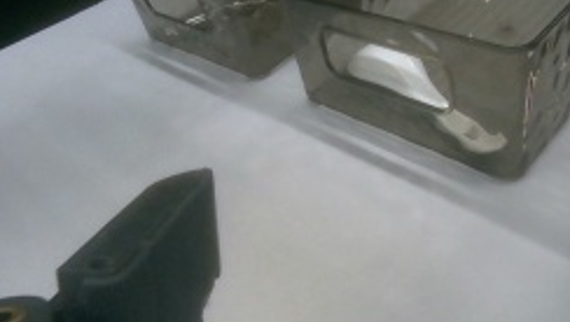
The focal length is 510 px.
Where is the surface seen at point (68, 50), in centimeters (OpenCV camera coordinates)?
(-18.8, -9.8, 47.7)

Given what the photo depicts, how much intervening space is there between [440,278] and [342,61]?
130 mm

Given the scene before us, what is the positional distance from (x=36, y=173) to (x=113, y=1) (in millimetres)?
259

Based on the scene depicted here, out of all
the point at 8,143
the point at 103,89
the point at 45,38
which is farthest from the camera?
the point at 45,38

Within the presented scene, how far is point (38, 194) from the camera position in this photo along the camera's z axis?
328 millimetres

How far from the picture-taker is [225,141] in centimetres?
32.2

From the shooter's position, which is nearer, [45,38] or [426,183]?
[426,183]

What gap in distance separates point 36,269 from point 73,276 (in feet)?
0.781

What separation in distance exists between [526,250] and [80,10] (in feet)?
1.779

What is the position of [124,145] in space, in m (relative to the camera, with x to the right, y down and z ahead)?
(-0.101, -0.010, 0.344)

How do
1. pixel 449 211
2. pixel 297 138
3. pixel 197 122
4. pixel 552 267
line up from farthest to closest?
pixel 197 122
pixel 297 138
pixel 449 211
pixel 552 267

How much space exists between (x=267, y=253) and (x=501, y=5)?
0.259m

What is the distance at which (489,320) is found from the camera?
190 millimetres

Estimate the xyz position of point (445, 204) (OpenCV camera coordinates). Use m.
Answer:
(0.078, 0.021, 0.240)

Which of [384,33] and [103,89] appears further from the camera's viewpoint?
[103,89]

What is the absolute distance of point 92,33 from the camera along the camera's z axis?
0.492 m

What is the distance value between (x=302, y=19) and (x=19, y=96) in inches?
10.36

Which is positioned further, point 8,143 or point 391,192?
point 8,143

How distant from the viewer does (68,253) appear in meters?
0.282

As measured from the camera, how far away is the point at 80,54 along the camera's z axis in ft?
1.520

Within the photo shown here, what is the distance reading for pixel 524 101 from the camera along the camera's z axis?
0.205m

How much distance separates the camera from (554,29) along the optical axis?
197mm

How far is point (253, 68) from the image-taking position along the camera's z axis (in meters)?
0.362
